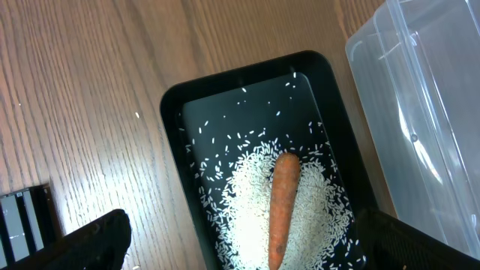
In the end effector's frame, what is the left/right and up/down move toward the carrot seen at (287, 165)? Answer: right 4.9 cm, down 7.1 cm
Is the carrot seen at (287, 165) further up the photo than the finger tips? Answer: yes
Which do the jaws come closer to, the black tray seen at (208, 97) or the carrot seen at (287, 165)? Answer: the carrot
